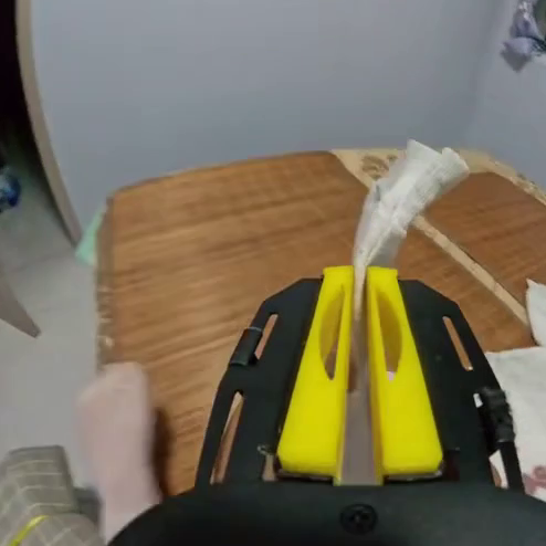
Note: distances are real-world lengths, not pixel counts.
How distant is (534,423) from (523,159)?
240.2cm

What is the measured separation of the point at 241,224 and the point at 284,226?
0.124 meters

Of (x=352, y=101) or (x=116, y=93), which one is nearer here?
(x=116, y=93)

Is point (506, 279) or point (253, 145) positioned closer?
point (506, 279)

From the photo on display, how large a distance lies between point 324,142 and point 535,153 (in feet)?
5.522

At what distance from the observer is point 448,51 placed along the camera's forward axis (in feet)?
5.624

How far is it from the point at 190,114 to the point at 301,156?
758mm

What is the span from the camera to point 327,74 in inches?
65.45

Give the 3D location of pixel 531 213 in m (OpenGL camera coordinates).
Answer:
(1.029, 0.254, -0.955)

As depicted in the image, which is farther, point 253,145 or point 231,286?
point 253,145

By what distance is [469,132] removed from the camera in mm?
2258

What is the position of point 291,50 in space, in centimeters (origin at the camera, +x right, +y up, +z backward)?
(2.9, 124.3, -151.0)

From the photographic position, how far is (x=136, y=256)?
81.4 centimetres

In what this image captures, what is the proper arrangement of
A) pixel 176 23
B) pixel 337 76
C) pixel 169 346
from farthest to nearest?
pixel 337 76 > pixel 176 23 > pixel 169 346

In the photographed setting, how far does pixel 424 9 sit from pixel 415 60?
0.383m

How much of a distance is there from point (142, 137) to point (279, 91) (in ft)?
2.623

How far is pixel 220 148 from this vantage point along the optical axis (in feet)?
5.752

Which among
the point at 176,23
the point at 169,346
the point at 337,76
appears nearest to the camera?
the point at 169,346

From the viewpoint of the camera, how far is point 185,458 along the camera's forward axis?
45.3cm

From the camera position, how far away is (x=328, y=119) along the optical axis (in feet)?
6.124

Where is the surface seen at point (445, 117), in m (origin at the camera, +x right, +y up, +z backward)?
(1.353, 1.314, -2.104)

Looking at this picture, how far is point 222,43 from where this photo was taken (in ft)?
4.513

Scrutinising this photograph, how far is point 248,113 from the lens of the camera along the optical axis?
5.498 feet
